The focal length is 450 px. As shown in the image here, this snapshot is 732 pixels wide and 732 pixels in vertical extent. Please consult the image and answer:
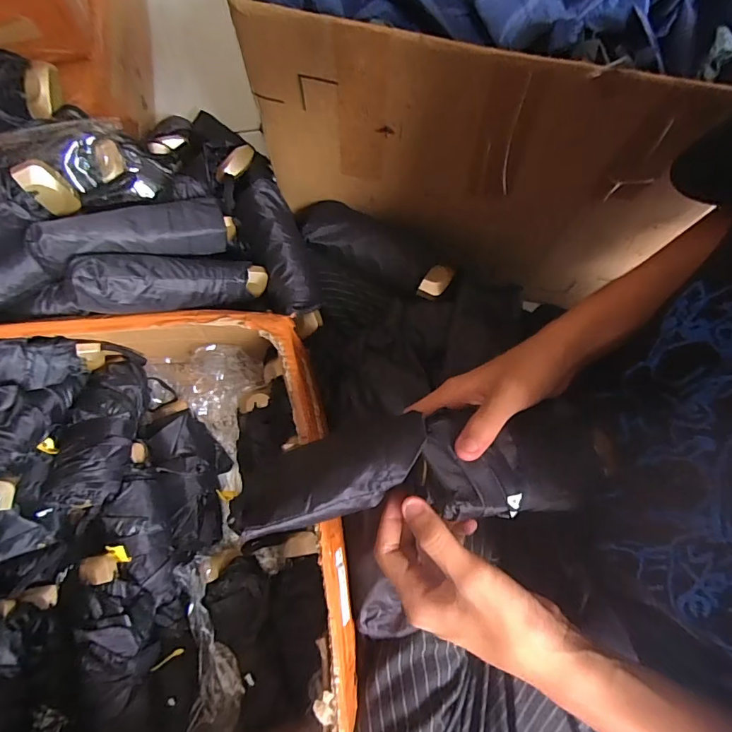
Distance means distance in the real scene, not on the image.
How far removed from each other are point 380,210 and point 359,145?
0.264 ft

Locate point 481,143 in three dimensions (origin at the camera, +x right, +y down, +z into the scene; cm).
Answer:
(9.9, -19.2, 38.6)

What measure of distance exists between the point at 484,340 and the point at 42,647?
21.05 inches

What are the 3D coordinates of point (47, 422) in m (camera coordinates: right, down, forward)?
(-0.319, 0.056, 0.450)

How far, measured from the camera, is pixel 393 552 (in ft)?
0.988

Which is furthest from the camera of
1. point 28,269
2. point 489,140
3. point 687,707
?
point 28,269

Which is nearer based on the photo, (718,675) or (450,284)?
(718,675)

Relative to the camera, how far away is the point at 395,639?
40.1 centimetres

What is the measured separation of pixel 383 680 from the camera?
0.391 meters

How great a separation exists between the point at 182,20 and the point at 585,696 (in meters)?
1.023

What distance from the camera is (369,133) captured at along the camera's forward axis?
0.403m

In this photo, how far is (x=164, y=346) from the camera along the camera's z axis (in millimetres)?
513

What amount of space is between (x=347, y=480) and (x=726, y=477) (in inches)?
8.39

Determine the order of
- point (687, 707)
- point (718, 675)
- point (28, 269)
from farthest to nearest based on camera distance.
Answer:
point (28, 269) → point (718, 675) → point (687, 707)

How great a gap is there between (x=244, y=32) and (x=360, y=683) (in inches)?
21.55

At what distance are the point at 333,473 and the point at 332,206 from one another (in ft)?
1.077

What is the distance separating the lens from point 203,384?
588 millimetres

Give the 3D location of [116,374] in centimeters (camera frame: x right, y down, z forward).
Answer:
(-27.5, 0.9, 49.5)

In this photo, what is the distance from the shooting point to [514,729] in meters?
0.377

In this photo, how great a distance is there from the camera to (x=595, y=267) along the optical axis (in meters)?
0.519

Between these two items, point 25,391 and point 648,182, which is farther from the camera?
point 25,391

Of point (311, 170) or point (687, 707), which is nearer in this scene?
point (687, 707)

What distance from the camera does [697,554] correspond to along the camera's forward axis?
0.251 metres
